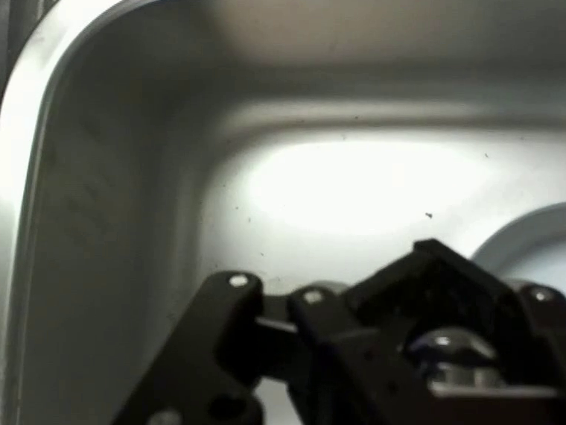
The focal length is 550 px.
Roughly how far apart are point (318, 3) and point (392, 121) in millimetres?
128

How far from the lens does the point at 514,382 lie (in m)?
0.104

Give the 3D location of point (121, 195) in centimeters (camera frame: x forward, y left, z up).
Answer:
(38.3, 11.1, 1.2)

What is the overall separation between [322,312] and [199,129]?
33.1cm

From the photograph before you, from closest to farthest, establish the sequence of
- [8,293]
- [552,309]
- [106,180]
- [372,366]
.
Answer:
[372,366]
[552,309]
[8,293]
[106,180]

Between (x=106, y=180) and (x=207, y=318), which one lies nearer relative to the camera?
(x=207, y=318)

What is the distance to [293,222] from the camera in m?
0.417

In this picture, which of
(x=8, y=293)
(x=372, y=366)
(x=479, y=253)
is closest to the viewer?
(x=372, y=366)

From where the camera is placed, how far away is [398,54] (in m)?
0.363

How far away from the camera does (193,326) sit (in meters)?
0.114

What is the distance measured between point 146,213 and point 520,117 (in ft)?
0.921

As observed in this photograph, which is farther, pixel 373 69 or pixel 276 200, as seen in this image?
pixel 276 200

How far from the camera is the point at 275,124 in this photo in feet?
1.391

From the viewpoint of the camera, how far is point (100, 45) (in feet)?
1.063

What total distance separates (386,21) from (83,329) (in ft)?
0.866

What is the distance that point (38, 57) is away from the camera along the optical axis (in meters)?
0.316

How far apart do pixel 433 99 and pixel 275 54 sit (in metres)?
0.119

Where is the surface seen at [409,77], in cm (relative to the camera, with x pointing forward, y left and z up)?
(38.6, -9.1, 9.6)

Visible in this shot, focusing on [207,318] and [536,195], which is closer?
[207,318]

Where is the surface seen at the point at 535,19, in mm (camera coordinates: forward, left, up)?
(304, -143, 109)

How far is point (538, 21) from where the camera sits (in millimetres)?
305

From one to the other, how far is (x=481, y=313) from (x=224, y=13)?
25.2 centimetres

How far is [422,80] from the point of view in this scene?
1.268ft
